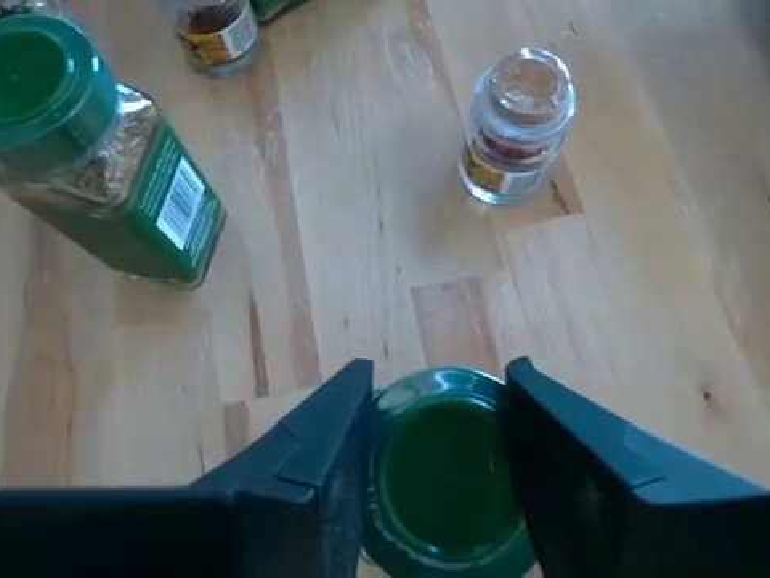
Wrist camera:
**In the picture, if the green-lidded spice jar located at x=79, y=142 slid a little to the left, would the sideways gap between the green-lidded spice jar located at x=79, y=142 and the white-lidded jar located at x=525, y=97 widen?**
Yes.

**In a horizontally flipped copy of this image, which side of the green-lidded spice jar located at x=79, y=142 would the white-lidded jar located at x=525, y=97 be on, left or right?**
Left.

